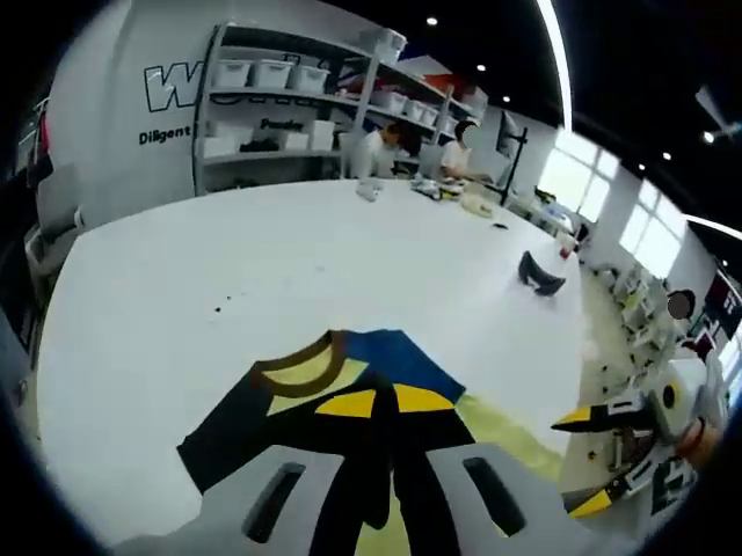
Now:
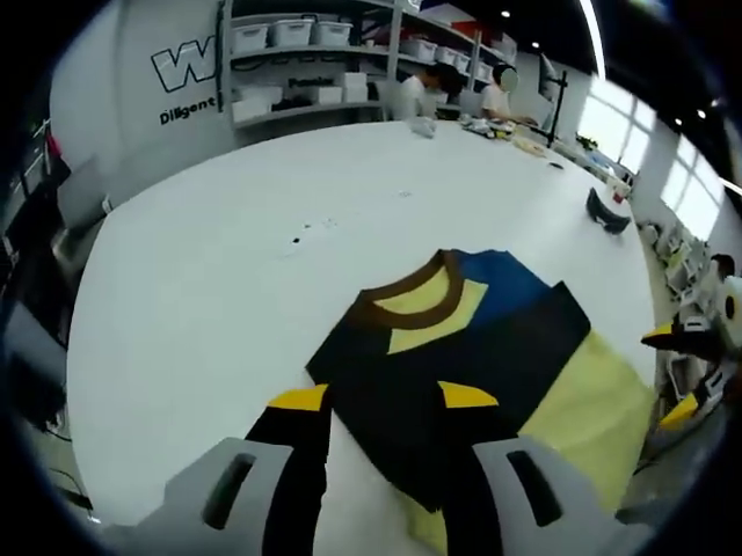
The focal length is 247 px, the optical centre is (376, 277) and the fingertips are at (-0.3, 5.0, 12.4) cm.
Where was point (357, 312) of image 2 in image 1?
[249, 379]
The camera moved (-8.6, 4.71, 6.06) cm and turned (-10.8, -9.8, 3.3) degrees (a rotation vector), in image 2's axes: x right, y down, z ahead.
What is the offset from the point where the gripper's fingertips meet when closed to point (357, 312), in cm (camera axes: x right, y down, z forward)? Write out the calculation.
Match in image 1: (249, 379)
Lens distortion: too large to triangulate
Depth: about 24.7 cm
Right of the camera = (x - centre x) * depth / focal length = (357 - 376) * 24.7 / 247 = -1.9 cm
Down from the camera = (y - centre y) * depth / focal length = (312 - 277) * 24.7 / 247 = 3.5 cm
From the fingertips = (right, down, depth) - fingertips = (-1.9, 3.5, 24.7) - (-0.3, 5.0, 12.4) = (-1.6, -1.5, 12.3) cm
Would the fingertips close on that exact spot? no
